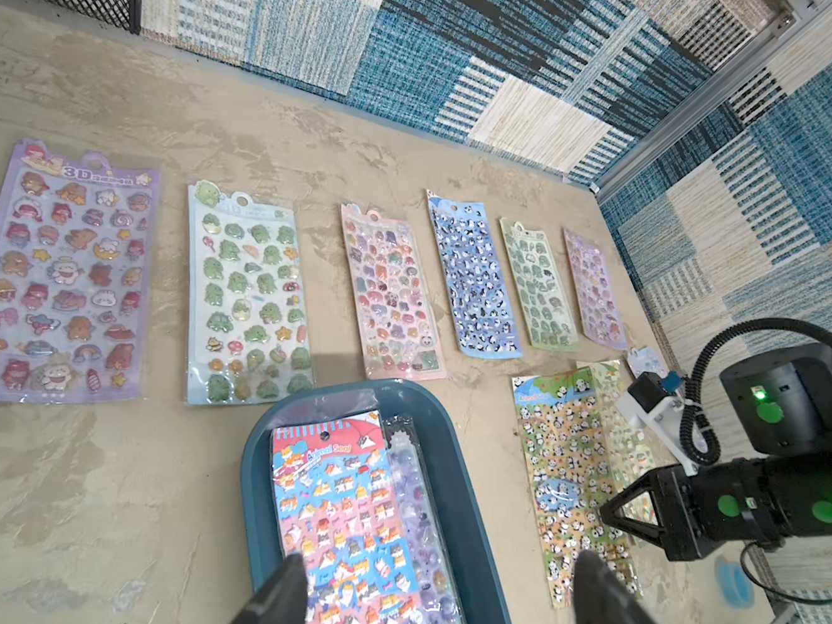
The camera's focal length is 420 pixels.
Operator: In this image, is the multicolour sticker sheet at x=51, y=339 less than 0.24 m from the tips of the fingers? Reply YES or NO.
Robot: NO
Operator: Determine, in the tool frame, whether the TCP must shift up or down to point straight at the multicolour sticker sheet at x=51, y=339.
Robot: down
